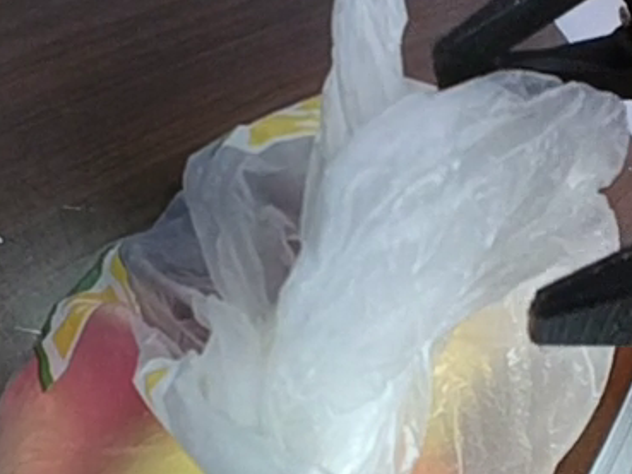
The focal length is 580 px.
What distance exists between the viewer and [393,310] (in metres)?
0.10

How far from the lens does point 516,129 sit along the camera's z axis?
0.353ft

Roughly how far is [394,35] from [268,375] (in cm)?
8.0

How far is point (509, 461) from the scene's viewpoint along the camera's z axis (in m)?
0.17

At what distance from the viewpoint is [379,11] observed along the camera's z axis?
0.408ft

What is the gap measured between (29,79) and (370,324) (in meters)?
0.24

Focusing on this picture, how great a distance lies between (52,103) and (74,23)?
2.11 inches

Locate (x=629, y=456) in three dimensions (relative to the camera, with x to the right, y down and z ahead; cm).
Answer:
(24.2, 16.8, 38.0)

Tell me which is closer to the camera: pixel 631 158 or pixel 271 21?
pixel 271 21

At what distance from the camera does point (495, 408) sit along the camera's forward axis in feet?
0.55

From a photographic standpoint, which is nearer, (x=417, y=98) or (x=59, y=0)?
(x=417, y=98)

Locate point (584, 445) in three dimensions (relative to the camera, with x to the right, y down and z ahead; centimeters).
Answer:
(18.9, 14.6, 35.8)

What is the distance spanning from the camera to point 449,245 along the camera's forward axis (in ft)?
0.33

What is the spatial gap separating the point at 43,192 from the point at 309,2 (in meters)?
0.22

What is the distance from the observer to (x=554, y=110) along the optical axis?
0.11 meters

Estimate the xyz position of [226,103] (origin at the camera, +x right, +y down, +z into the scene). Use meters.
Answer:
(-0.048, -0.073, 0.307)

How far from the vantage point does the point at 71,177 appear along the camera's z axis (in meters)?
0.25

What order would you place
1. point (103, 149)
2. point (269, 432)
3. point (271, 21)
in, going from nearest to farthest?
1. point (269, 432)
2. point (103, 149)
3. point (271, 21)

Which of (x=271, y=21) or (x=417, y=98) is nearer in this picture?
(x=417, y=98)

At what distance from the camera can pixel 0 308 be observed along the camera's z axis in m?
0.21

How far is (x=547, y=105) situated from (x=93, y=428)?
0.16 meters

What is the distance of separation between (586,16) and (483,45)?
0.55 metres

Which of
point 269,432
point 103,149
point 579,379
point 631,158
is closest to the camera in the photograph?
point 269,432
